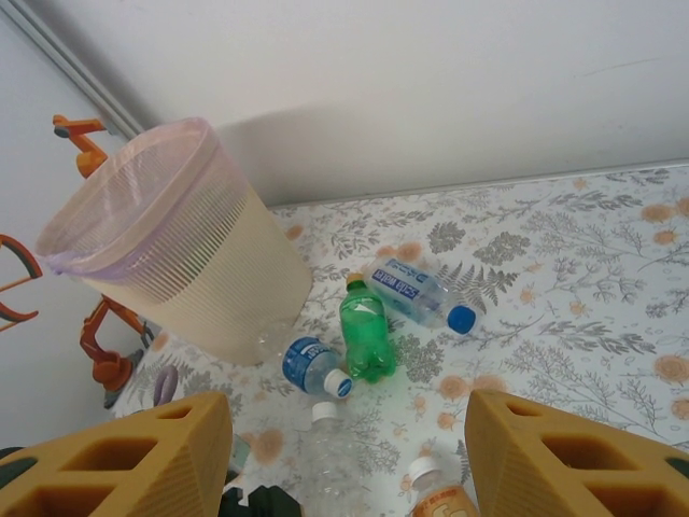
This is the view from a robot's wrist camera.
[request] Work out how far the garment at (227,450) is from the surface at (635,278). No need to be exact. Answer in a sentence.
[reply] I don't see the garment anywhere in the frame.
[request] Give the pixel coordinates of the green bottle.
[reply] (366,329)
